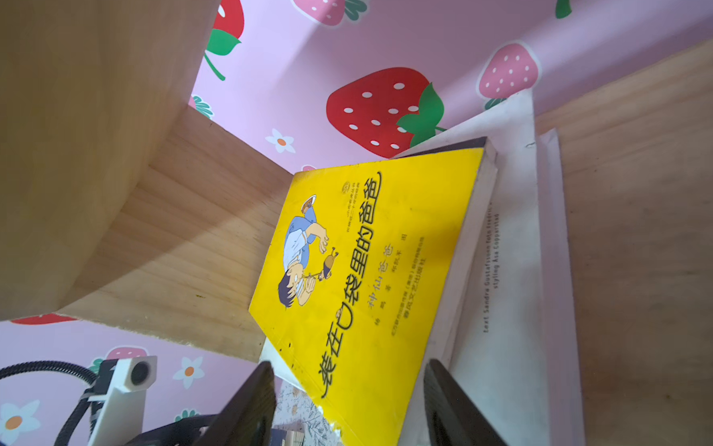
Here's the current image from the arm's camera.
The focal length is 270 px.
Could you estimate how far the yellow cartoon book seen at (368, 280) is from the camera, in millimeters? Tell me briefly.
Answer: The yellow cartoon book seen at (368, 280) sits 161 millimeters from the camera.
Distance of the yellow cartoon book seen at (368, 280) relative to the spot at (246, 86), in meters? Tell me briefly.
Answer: Straight-line distance, the spot at (246, 86) to the yellow cartoon book seen at (368, 280): 0.425 meters.
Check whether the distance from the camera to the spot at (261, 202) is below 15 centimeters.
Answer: no
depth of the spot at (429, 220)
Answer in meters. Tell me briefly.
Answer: Measured from the camera, the spot at (429, 220) is 0.144 meters away.
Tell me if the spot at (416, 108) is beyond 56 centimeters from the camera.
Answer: no
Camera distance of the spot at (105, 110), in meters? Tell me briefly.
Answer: In camera coordinates, the spot at (105, 110) has a depth of 0.107 meters.
